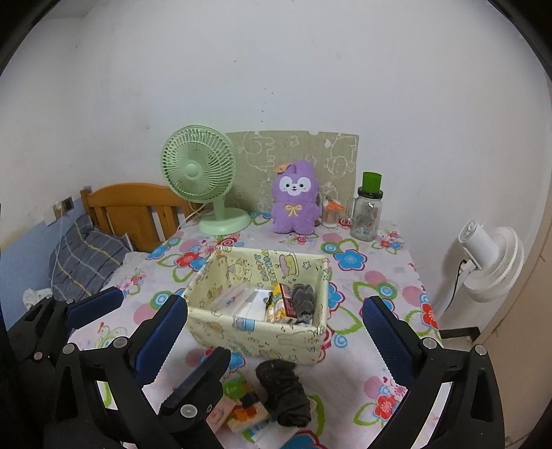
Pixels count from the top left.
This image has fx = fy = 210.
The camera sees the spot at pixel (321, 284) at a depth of 30.0 cm.
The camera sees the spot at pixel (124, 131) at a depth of 70.0 cm.
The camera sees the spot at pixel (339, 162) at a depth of 61.3 cm.
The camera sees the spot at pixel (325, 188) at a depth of 66.5 cm.
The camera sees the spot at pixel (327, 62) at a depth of 45.8 cm.
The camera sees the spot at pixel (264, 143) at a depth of 63.7 cm.
